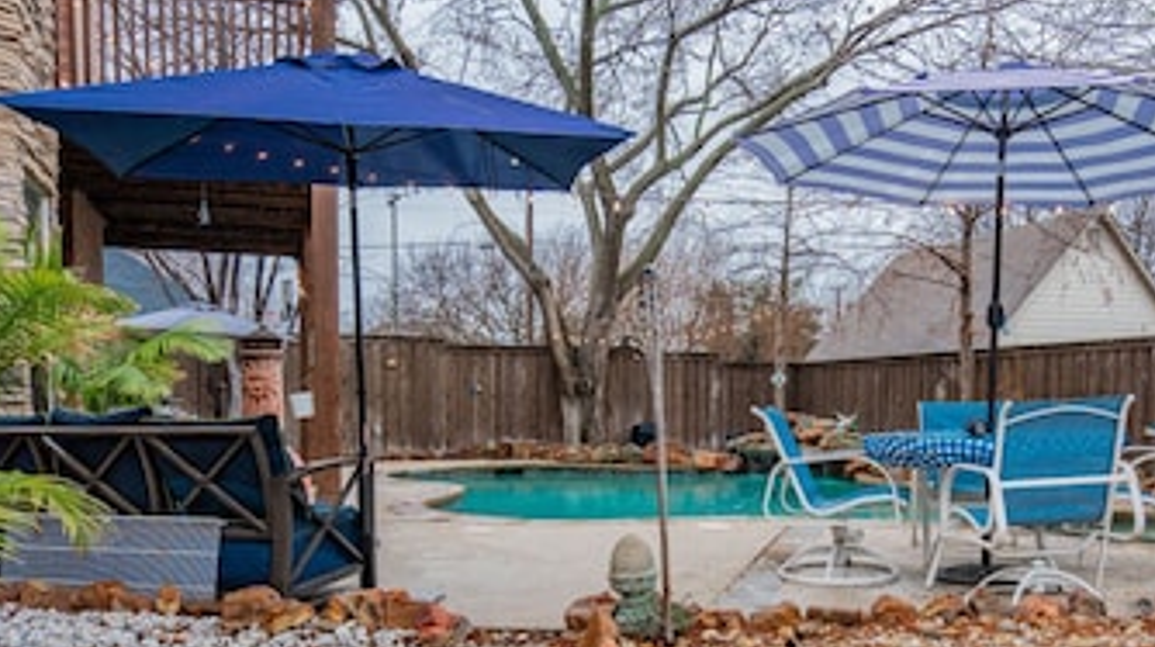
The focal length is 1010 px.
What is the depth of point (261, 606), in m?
3.666
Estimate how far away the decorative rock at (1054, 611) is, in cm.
356.8
